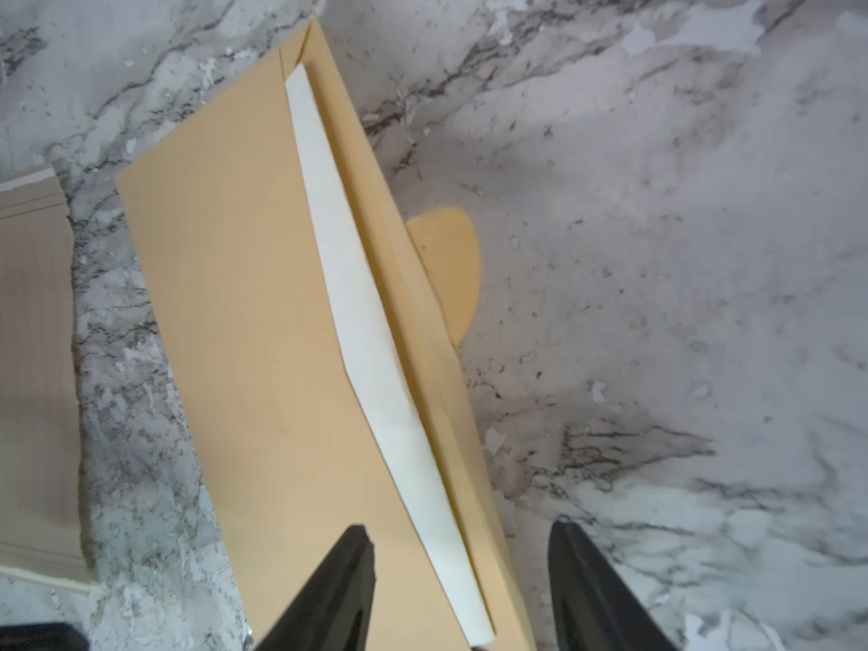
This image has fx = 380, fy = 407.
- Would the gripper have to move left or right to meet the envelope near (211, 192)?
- That's left.
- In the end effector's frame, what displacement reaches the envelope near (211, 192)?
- Go 9.2 cm left, 6.9 cm up and 8.6 cm forward.
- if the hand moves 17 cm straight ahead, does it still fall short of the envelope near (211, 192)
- no
